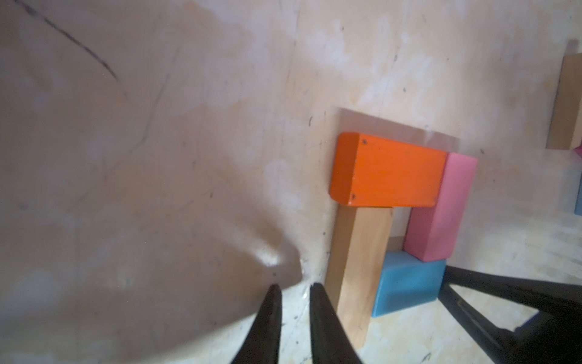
> hand lined up w/ the blue block located at (x=411, y=279) to within 0.04 meters? True or false?
False
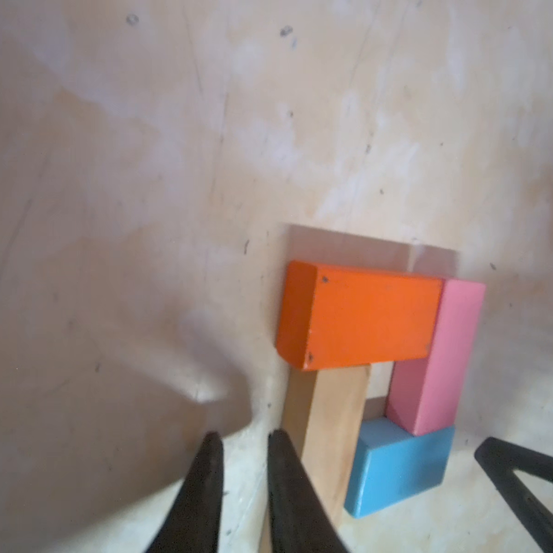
> hand lined up w/ the blue block located at (x=399, y=465) to within 0.032 meters? True or false?
False
